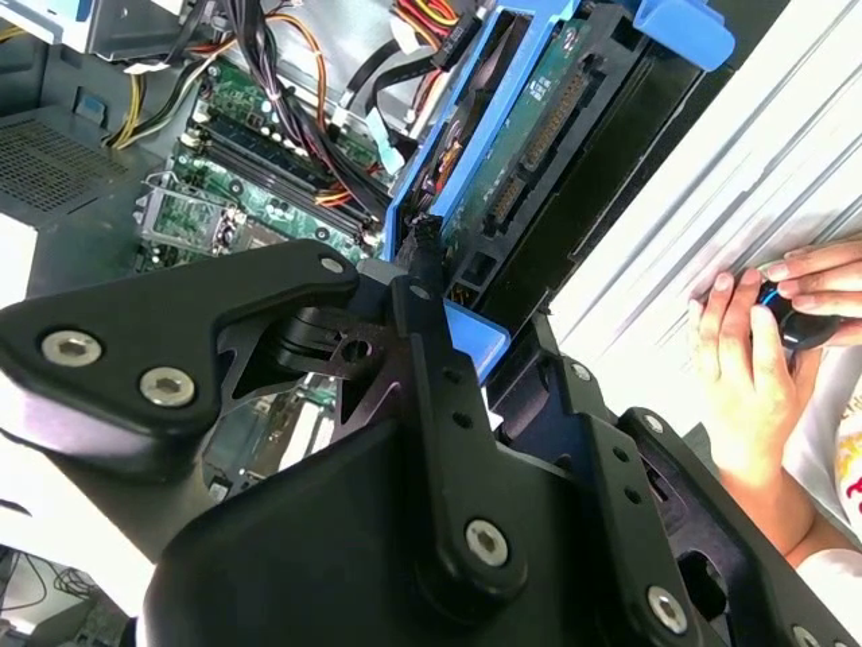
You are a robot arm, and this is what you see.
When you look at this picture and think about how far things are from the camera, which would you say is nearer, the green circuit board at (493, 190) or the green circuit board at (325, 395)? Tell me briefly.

The green circuit board at (493, 190) is nearer.

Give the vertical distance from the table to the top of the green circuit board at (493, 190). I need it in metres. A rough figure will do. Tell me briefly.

It reaches 0.30 m.

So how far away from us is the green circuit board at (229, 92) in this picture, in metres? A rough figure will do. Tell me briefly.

It's about 0.38 m away.

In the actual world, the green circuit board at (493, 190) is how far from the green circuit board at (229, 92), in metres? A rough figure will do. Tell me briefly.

Roughly 0.33 m in a straight line.

